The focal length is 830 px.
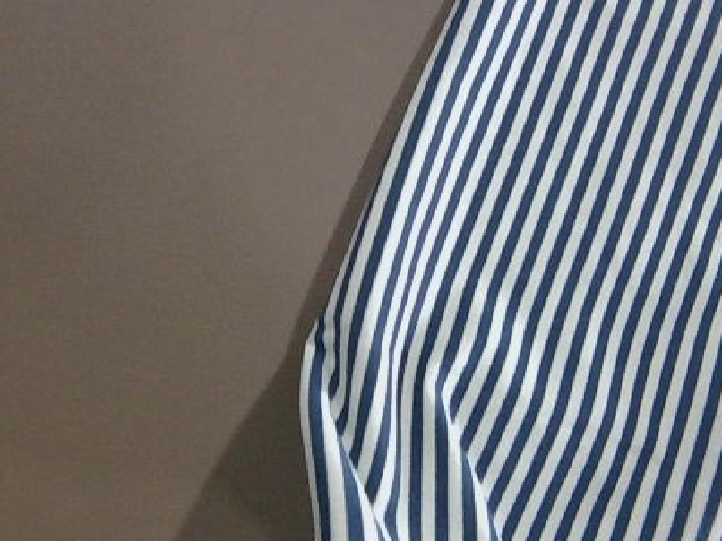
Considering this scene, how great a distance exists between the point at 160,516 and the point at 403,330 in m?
0.08

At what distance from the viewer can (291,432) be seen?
0.21 m

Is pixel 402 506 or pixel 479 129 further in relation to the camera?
pixel 479 129

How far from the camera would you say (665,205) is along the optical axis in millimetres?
232

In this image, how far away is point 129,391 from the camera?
0.21 meters

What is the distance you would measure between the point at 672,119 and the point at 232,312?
133mm

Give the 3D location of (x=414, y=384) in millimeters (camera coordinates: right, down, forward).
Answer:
(13, 29, 211)

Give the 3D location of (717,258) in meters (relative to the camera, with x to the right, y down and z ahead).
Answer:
(0.098, -0.003, 0.231)

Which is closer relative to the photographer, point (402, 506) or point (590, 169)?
point (402, 506)

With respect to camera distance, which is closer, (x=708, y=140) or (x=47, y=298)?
(x=47, y=298)

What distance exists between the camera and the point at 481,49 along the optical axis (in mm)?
228

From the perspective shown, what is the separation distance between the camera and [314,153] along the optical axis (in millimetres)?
222

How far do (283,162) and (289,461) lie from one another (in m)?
0.08

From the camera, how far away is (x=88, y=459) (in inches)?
8.31

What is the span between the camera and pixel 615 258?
22.8cm

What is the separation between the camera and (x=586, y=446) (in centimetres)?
21.9

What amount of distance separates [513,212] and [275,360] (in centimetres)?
7.5

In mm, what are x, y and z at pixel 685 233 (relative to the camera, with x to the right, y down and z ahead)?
(89, -10, 232)

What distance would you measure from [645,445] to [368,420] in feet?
0.25

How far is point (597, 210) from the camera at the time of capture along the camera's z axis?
229 millimetres

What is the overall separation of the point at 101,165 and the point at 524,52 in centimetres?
11.9
